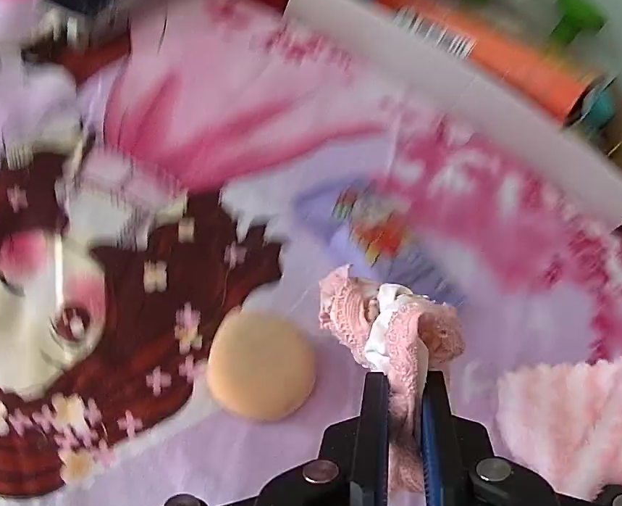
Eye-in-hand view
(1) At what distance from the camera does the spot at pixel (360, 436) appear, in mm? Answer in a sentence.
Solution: I'd estimate 84mm.
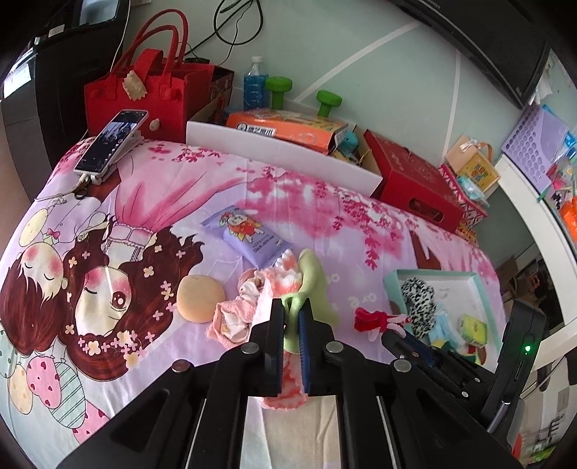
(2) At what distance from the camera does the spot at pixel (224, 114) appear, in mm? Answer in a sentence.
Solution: I'd estimate 514mm.
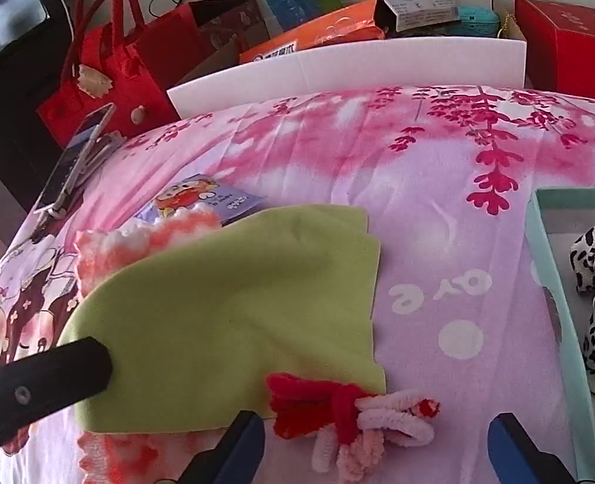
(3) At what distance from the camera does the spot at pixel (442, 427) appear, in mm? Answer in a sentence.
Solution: I'd estimate 111mm.
